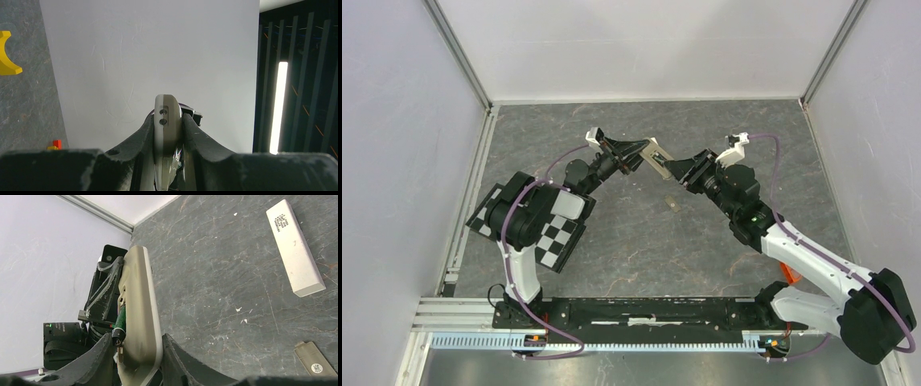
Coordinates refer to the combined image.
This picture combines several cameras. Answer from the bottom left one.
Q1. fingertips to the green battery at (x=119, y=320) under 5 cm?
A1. Yes.

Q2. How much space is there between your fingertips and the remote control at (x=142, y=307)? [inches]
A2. 0.8 in.

